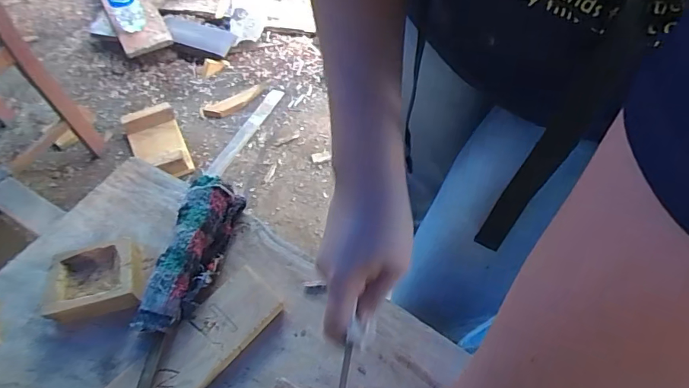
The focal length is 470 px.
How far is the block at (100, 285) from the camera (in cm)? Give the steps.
Edge pixels: (43, 299), (146, 275)
True size ≈ 10.2 cm
Apparent size = √((146 − 43)² + (299 − 275)²) = 106 px
Depth = focal length × true size / apparent size = 470 × 10.2 / 106 = 45.2 cm
